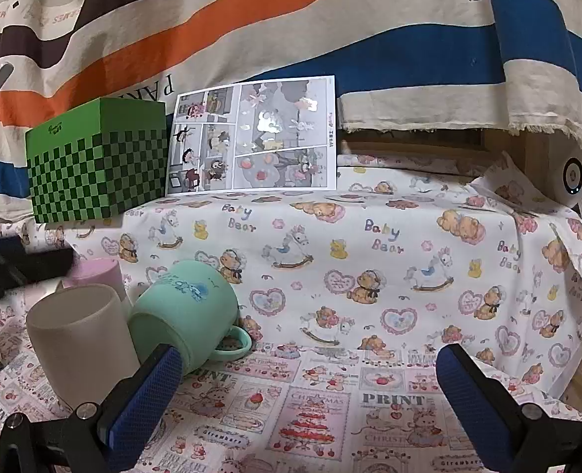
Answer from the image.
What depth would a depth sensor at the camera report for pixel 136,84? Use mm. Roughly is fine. About 379 mm
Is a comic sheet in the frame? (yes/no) Yes
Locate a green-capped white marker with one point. I don't see the green-capped white marker anywhere in the frame.
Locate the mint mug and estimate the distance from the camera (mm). 184,314, 237 mm
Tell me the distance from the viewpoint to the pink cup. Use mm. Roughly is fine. About 235 mm
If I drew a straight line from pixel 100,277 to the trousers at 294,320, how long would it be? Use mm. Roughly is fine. I don't see any trousers in this image.
